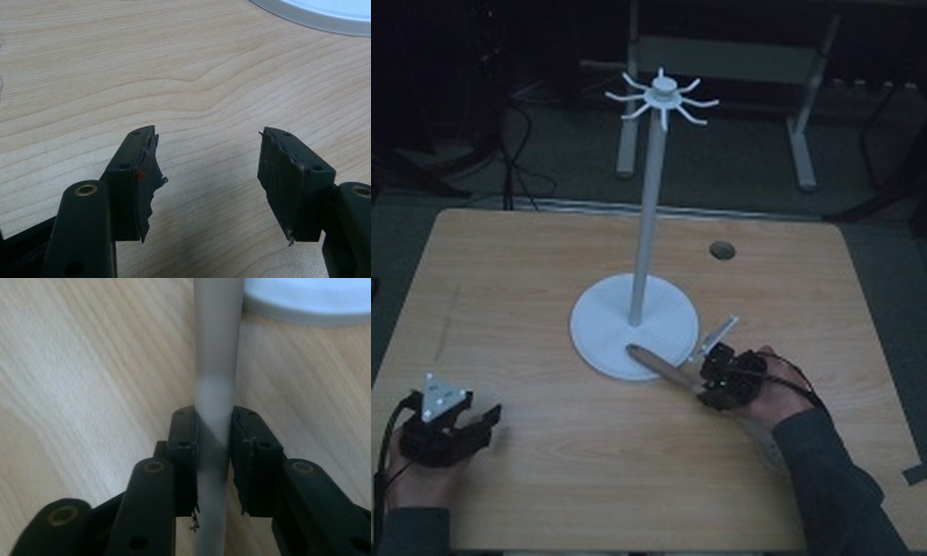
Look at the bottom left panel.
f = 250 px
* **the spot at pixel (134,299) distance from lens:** 0.122 metres.
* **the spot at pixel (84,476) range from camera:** 0.118 metres.
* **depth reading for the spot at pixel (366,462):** 0.120 metres.
